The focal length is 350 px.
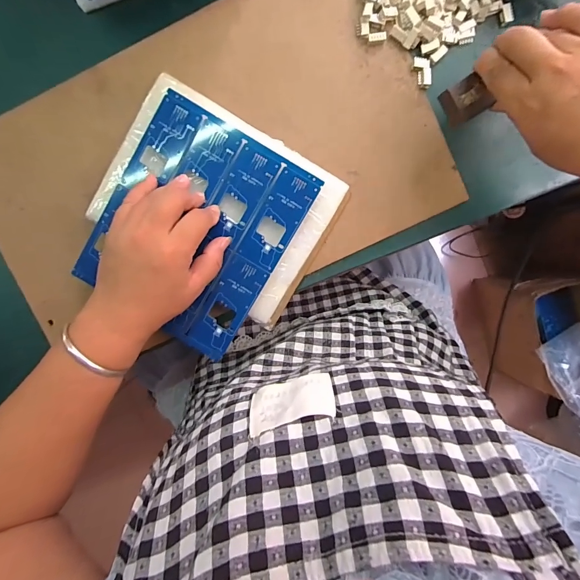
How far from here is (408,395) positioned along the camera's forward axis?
0.221 m

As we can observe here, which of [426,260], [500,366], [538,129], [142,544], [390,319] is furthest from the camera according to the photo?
[500,366]

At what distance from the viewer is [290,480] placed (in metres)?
0.202

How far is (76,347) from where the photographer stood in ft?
0.868

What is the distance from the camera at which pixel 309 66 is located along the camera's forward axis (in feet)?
1.076

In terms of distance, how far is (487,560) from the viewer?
0.504ft

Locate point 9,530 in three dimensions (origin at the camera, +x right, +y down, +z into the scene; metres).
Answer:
(-0.197, 0.169, 0.246)

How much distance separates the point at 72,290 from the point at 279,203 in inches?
9.34

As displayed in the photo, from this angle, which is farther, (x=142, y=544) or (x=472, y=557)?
(x=142, y=544)

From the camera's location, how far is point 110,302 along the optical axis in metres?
0.274

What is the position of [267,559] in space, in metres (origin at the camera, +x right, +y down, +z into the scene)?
(-0.011, 0.135, 0.176)

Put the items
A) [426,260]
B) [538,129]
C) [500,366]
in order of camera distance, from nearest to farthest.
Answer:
[538,129] → [426,260] → [500,366]

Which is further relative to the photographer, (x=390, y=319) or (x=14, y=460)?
(x=390, y=319)

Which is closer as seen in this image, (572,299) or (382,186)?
(382,186)

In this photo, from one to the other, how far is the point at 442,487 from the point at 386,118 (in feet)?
0.986

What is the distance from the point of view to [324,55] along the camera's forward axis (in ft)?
1.068

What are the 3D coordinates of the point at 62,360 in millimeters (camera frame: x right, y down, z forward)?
(-178, 55, 273)

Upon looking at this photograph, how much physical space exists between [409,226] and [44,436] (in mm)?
355

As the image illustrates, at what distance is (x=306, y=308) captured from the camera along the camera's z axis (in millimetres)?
434

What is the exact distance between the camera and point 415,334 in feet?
1.219

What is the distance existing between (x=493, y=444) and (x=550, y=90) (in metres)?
0.225

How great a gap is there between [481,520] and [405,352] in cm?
18.5

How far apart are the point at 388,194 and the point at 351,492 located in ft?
0.843
